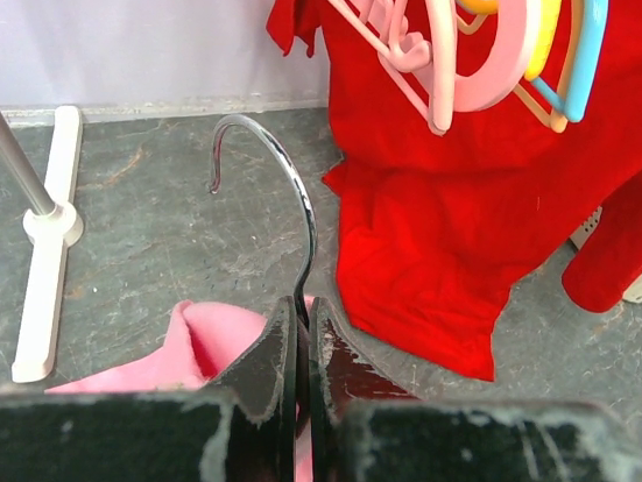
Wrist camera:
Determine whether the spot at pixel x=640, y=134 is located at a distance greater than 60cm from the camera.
no

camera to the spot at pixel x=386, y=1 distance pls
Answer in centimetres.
22.4

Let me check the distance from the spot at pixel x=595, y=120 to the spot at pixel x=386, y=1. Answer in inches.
9.5

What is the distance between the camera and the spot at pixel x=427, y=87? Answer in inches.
8.9

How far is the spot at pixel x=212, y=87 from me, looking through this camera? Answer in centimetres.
64.3

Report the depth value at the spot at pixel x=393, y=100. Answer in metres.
0.489

